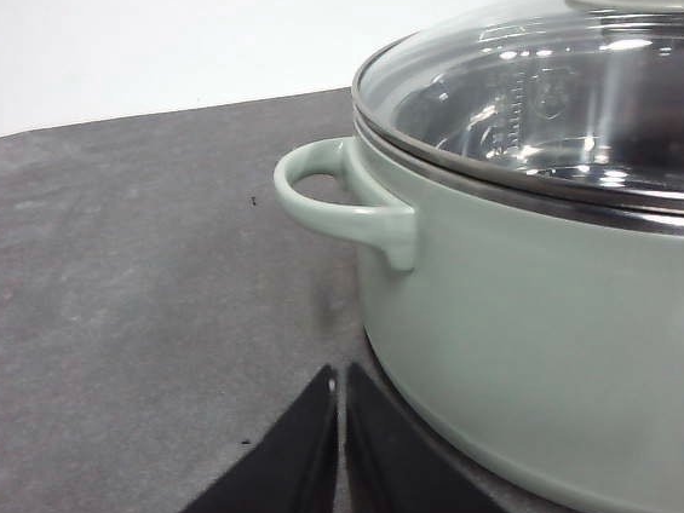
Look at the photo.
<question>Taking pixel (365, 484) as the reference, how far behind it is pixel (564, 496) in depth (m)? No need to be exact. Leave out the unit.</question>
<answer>0.11</answer>
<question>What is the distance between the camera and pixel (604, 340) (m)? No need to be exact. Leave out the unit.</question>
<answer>0.15</answer>
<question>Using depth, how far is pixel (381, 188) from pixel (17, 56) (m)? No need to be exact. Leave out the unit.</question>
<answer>0.64</answer>
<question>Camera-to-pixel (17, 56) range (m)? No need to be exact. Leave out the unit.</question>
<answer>0.65</answer>
